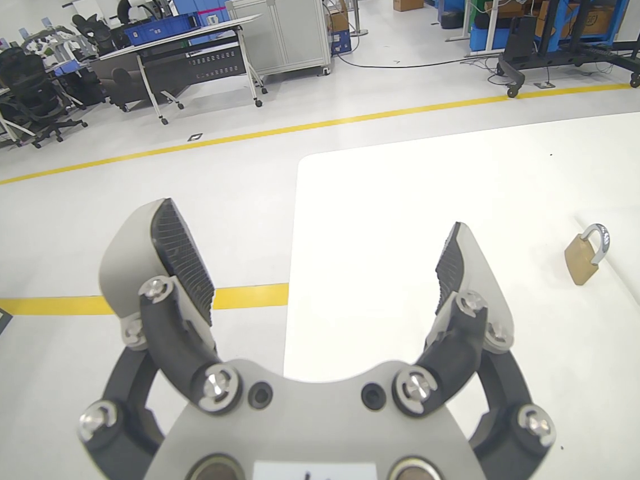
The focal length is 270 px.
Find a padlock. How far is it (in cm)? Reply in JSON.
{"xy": [581, 258], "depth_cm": 26.3}
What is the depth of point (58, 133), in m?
3.355
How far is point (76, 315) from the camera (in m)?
1.305
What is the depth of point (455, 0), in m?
3.257
